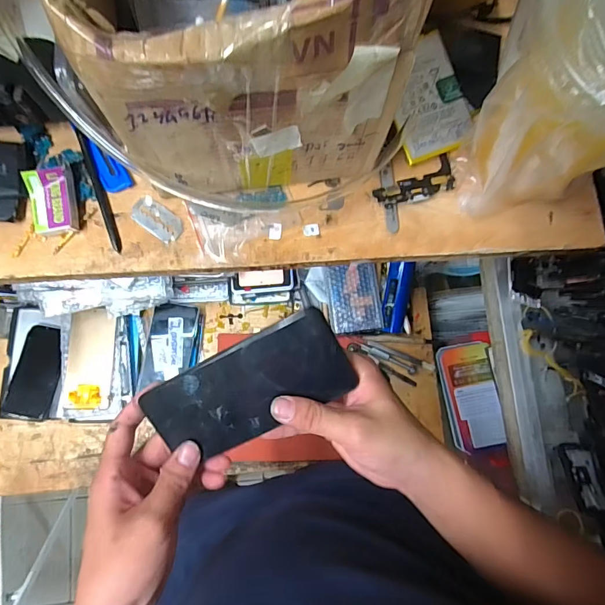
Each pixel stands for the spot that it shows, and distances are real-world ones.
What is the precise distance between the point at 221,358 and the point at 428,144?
0.760ft

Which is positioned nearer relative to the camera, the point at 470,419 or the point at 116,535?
the point at 116,535

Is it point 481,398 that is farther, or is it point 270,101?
point 481,398

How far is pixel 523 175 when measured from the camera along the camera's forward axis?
0.926 feet

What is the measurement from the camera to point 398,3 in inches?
6.97

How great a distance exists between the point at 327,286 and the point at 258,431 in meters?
0.385

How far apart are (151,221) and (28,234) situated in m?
0.091

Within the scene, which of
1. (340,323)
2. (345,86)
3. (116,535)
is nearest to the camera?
(345,86)

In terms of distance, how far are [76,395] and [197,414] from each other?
16.27 inches

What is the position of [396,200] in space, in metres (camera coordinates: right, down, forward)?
(0.073, -0.080, 0.323)

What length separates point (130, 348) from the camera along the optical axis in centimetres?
67.0

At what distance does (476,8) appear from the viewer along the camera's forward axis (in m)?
0.338

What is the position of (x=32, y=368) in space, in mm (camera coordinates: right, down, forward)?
(-428, 105, 657)

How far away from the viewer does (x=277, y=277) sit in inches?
26.27

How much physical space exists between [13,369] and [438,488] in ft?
2.180

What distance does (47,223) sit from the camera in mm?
304

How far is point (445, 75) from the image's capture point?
32.6cm

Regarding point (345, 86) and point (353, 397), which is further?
point (353, 397)

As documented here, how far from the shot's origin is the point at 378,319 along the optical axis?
67.3 cm

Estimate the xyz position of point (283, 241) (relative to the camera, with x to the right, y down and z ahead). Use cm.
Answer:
(-1.5, -4.8, 32.3)

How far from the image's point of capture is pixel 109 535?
0.285m

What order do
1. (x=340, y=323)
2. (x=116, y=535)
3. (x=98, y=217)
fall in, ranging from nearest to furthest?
(x=116, y=535) → (x=98, y=217) → (x=340, y=323)

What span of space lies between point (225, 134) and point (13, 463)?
0.670m
